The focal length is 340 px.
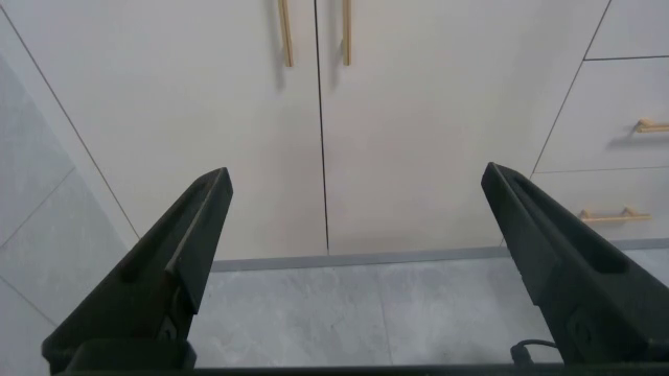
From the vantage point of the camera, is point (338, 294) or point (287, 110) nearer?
point (287, 110)

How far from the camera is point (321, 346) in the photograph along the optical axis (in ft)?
2.551

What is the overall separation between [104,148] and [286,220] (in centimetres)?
35.9

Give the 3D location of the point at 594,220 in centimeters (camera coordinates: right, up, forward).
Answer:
(62.4, -6.8, 79.4)

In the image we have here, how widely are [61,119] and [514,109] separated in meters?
0.749

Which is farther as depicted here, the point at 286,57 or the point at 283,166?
the point at 283,166

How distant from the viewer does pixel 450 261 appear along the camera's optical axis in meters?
0.918

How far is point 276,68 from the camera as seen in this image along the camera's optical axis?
50.0 centimetres

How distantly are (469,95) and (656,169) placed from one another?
0.509 meters

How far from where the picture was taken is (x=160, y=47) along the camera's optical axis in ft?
1.532

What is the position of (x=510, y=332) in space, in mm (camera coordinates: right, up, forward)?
(418, -332, 787)

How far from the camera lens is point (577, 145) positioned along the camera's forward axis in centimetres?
64.3

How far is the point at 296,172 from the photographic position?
63.9cm

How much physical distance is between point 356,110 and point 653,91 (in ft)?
1.714

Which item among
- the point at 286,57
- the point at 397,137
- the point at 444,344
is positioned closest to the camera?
the point at 286,57

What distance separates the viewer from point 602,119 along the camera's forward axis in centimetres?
60.7

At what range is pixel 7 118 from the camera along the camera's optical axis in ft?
1.513

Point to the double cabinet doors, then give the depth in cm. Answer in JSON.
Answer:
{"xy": [313, 124], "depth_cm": 57.0}
